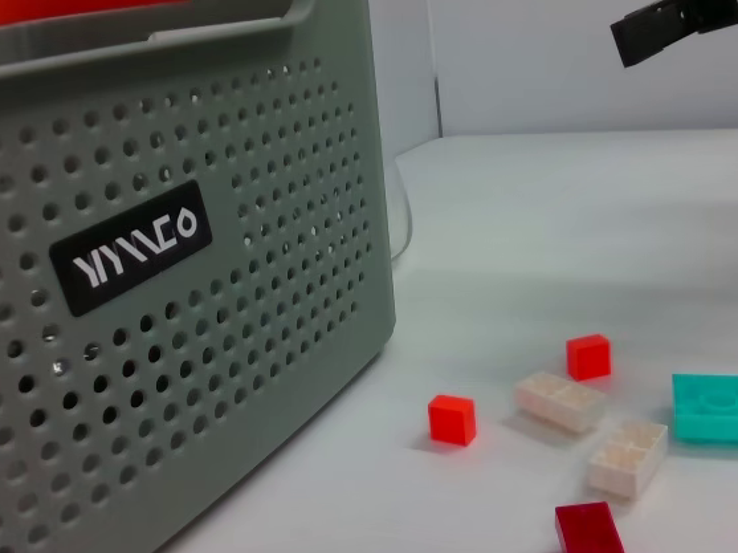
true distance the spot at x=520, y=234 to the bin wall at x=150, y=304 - 34cm.
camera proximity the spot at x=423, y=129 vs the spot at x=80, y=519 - The spot at x=80, y=519.
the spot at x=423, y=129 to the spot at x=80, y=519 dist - 71cm.
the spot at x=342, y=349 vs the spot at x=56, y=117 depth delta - 13cm.
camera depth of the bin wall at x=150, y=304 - 24cm.
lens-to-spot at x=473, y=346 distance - 39cm.
